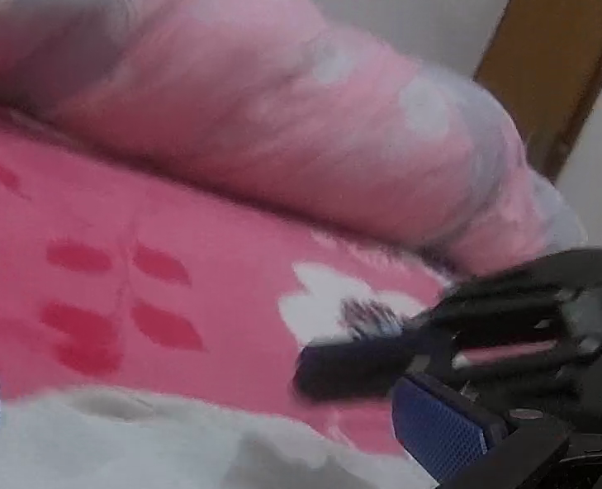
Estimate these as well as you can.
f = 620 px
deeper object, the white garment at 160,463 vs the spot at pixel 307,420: The spot at pixel 307,420.
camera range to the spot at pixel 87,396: 9.0 inches.
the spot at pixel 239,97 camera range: 23.1 inches.
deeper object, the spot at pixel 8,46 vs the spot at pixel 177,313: The spot at pixel 8,46.
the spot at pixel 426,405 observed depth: 5.0 inches.
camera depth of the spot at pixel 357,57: 28.3 inches.
